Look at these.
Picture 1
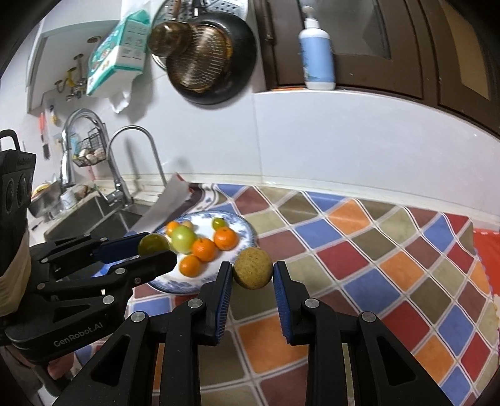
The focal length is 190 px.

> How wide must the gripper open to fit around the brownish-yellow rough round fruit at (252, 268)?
24 mm.
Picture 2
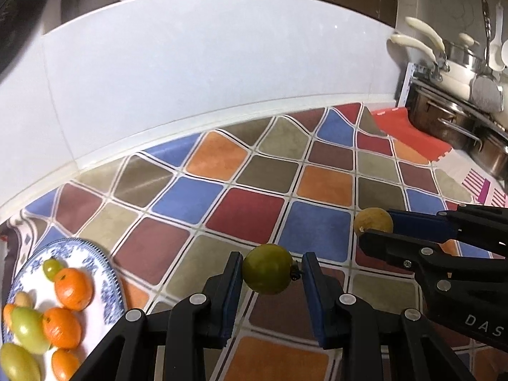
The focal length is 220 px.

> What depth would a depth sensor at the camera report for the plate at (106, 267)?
155 mm.
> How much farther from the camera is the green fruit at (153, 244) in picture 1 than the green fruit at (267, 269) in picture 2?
34 mm.
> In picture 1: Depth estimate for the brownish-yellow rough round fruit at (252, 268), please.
111 mm.
